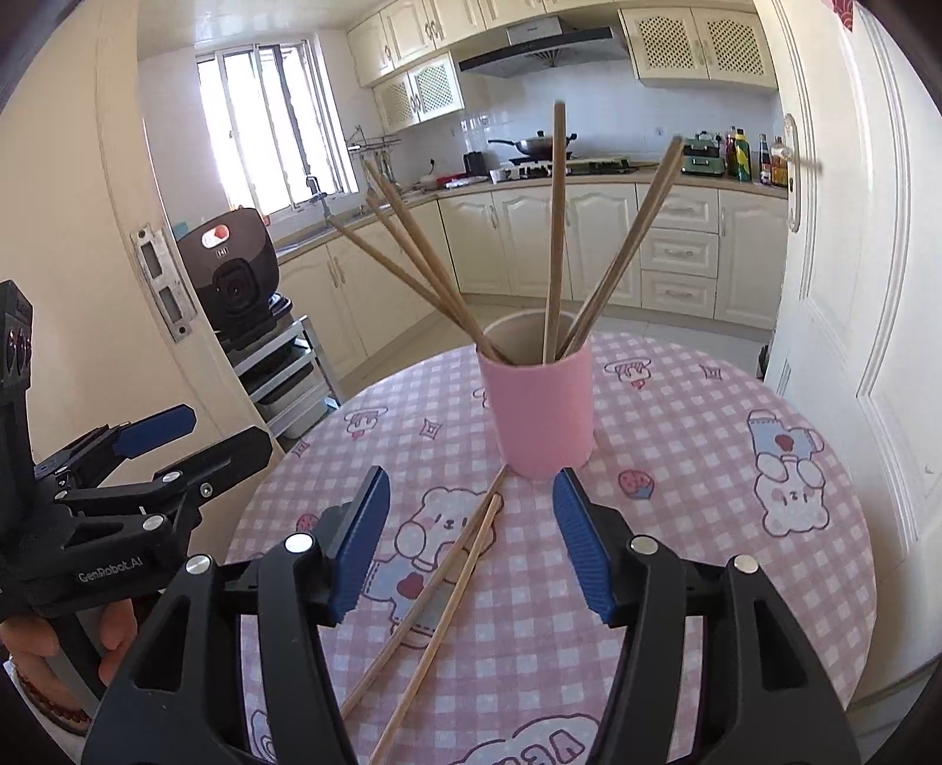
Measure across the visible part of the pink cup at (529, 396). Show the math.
Actual span ≈ 7.6 cm
Opposite edges: (487, 405), (592, 384)
Span in pixels = √((592 − 487)² + (405 − 384)²) = 107 px
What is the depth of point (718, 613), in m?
0.054
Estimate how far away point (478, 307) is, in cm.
232.9
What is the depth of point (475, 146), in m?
2.210
